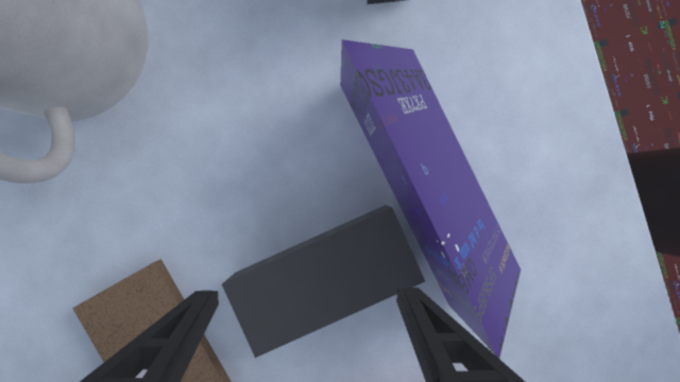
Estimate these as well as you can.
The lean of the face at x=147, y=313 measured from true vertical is 90 deg.
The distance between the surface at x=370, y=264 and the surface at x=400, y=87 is 3 inches.
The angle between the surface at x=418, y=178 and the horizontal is 59 deg.
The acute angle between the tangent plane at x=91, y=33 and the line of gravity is 0 deg.
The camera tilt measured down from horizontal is 89 deg.
